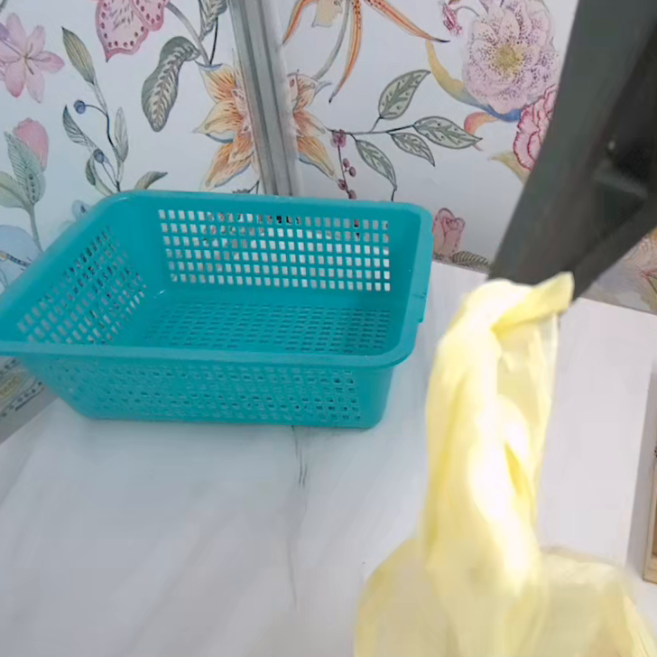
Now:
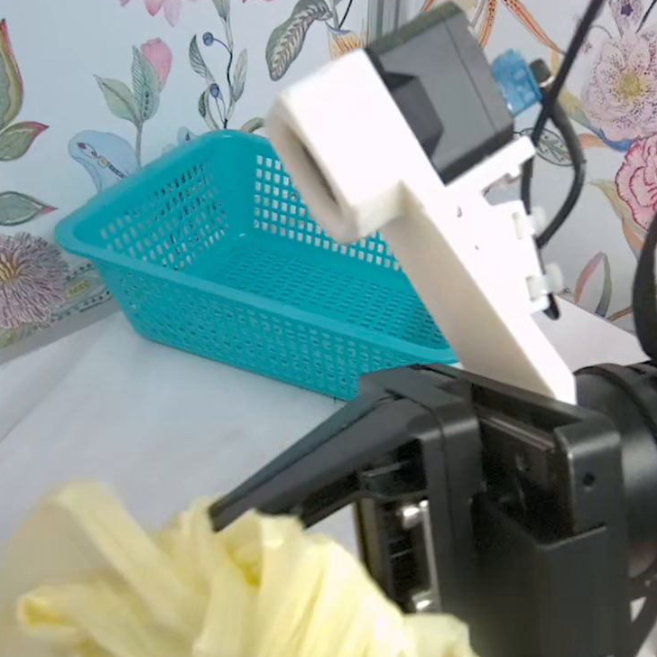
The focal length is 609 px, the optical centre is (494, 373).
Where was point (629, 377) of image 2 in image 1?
moved
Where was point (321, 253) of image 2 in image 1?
[245, 289]
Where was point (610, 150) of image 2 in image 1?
[502, 123]
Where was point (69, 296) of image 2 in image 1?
[0, 397]
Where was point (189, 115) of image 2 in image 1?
[79, 186]
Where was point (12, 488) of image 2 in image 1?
out of view
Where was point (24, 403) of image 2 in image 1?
out of view
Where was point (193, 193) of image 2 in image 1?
[102, 263]
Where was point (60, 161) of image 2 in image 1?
out of view
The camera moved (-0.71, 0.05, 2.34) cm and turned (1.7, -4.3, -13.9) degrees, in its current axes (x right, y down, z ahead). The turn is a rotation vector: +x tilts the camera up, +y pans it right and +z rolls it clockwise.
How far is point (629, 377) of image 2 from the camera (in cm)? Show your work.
Match in image 1: it moved, so can't triangulate
Depth by eye ≈ 16.5 cm
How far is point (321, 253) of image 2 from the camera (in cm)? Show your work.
Match in image 1: (245, 289)
Lens distortion: small, but non-square pixels can throw off triangulation
Depth by eye ≈ 69.4 cm
